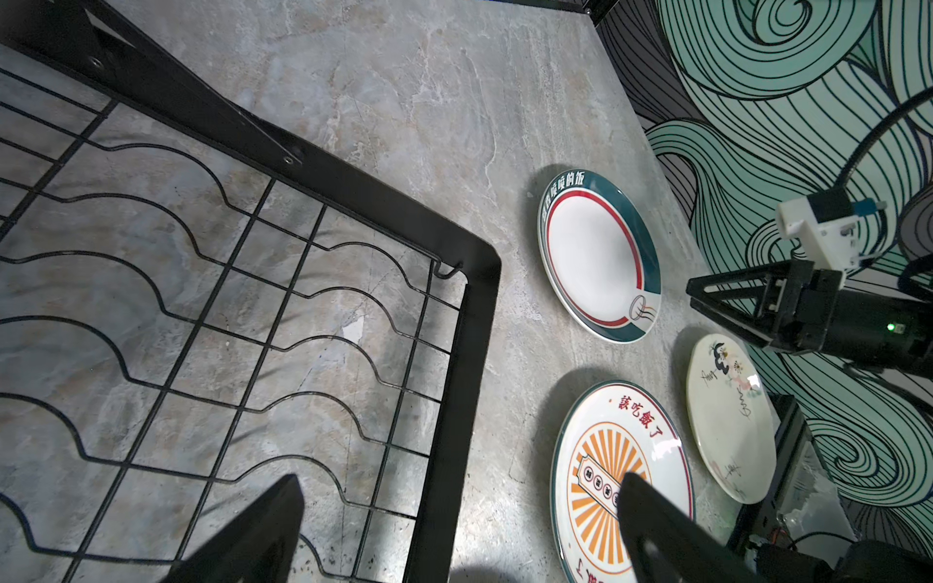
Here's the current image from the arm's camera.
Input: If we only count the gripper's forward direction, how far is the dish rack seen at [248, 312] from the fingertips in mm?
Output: approximately 122 mm
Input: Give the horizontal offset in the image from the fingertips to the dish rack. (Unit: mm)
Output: left 136 mm
